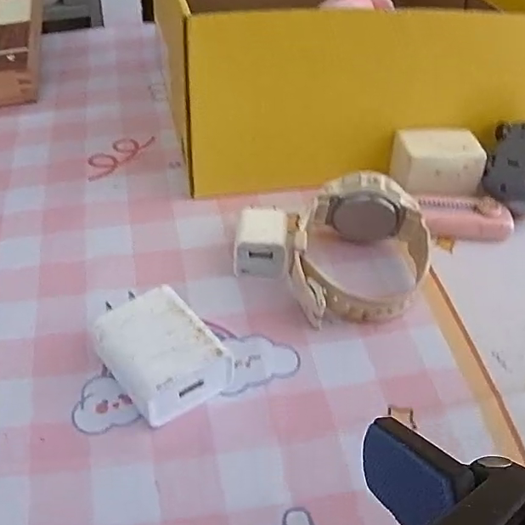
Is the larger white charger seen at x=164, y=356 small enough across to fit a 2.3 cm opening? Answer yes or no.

no

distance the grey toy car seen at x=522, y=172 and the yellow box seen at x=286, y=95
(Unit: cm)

15.1

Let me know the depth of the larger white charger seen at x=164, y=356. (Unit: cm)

26.3

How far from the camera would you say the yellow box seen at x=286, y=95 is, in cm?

34.1

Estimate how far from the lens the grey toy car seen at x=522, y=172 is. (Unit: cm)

33.6

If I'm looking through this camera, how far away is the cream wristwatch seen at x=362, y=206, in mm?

324

